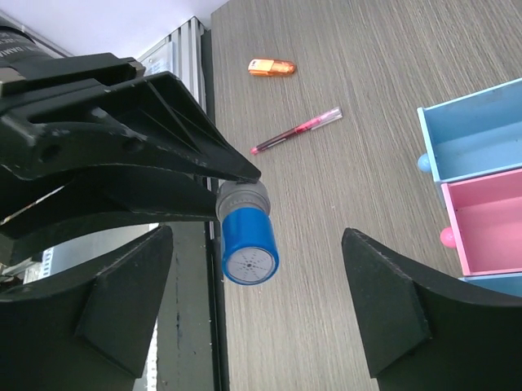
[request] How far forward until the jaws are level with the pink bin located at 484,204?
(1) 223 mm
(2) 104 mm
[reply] (2)
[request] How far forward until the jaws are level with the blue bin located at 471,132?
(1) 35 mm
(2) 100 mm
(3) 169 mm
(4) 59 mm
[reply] (3)
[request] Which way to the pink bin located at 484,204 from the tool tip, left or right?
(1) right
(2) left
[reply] (1)
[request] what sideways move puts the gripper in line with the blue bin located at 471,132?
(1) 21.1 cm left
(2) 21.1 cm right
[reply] (2)
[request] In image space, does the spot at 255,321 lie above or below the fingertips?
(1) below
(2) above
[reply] (1)
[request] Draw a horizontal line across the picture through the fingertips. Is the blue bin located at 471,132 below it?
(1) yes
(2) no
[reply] (2)
